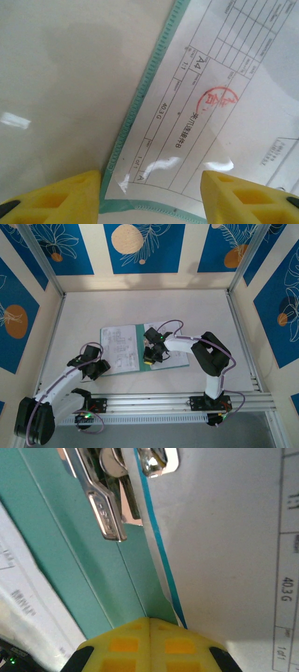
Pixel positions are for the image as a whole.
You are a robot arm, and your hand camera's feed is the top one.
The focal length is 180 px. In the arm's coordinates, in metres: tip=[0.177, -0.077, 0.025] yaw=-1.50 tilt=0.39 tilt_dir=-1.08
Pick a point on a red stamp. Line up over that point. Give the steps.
Red stamp: pixel (213, 98)
Going straight down, the gripper lands at: (144, 165)
Gap right in the picture ≈ 0.043 m
Gap up in the picture ≈ 0.036 m
Picture right, in the arm's axes = (cos(yaw), sin(yaw)) = (cos(-1.50), sin(-1.50)) = (0.071, -0.997)
Picture up, in the arm's axes = (-sin(yaw), cos(yaw)) = (0.997, 0.071)
Move = gap right × picture right + gap up × picture up = 0.043 × (0.071, -0.997) + 0.036 × (0.997, 0.071) = (0.039, -0.040) m
New position = tip + move = (0.177, -0.077) + (0.039, -0.040) = (0.216, -0.117) m
Length of the move = √(0.039² + (-0.040)²) = 0.056 m
Lined up to begin with (within 0.02 m)? 0.056 ≥ 0.02, so no
